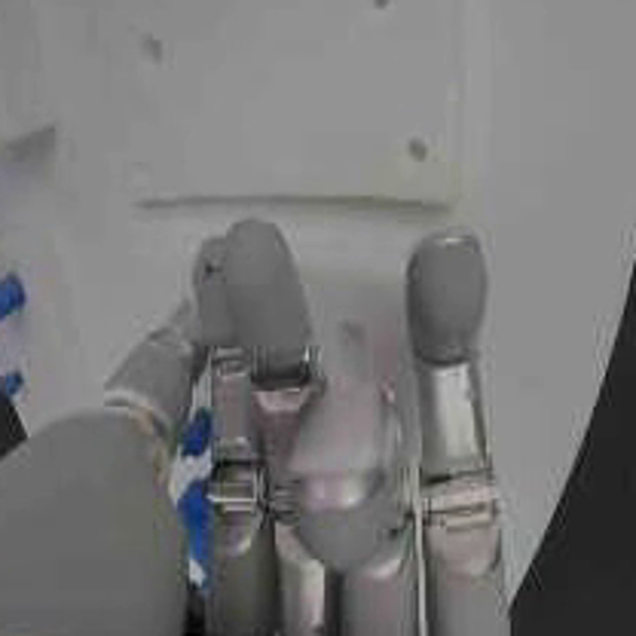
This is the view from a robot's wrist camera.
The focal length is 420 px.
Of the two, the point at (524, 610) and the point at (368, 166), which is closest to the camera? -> the point at (368, 166)
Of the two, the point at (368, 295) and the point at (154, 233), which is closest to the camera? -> the point at (368, 295)
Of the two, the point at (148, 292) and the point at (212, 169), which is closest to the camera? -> the point at (212, 169)
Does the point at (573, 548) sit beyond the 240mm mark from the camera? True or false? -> false
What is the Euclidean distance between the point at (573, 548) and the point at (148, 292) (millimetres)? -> about 186mm
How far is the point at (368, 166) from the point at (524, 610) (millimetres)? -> about 162mm
